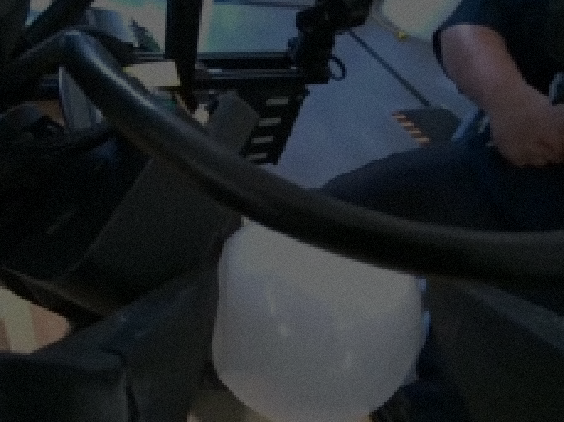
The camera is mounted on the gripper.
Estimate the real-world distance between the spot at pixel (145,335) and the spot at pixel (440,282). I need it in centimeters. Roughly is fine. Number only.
7
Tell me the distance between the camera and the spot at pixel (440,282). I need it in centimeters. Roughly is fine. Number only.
9
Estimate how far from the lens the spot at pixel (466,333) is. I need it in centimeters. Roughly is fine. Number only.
8
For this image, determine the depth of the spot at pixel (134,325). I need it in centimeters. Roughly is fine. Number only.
7
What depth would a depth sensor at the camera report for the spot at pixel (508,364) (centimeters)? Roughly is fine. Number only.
7
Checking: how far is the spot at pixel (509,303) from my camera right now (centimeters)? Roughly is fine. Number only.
8
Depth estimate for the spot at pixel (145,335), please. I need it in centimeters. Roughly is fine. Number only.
6
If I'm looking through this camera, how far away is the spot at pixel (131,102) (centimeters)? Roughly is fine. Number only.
7
